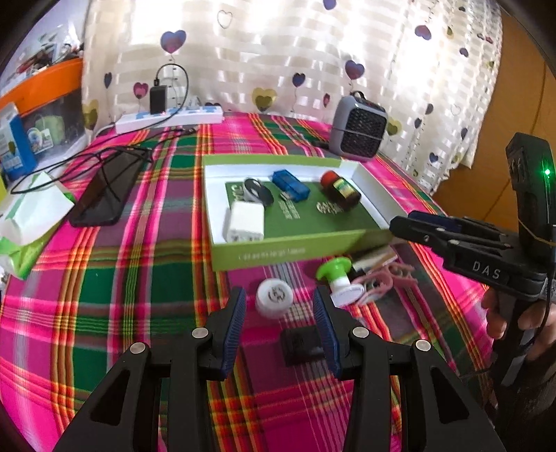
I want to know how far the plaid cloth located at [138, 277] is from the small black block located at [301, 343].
roughly 14.1 centimeters
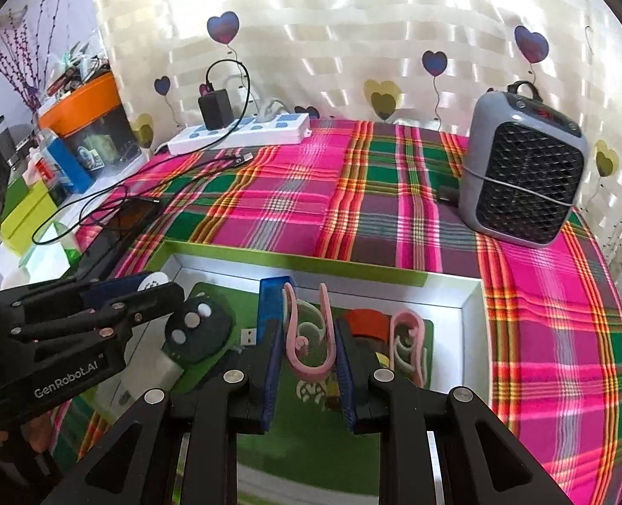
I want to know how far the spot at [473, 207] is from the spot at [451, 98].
roughly 26.8 centimeters
